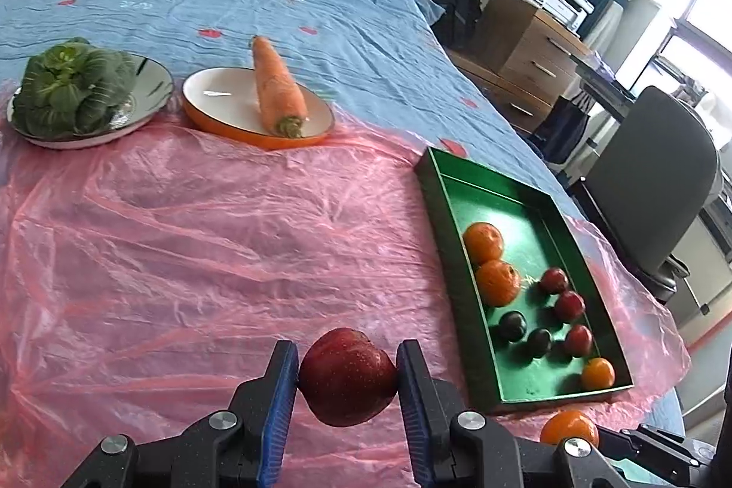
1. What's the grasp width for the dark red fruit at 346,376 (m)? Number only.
0.030
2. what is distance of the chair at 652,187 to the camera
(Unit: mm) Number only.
733
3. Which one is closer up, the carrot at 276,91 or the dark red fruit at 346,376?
dark red fruit
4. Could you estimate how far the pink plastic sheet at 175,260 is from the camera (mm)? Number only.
230
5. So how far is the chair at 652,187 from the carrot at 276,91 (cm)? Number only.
99.6
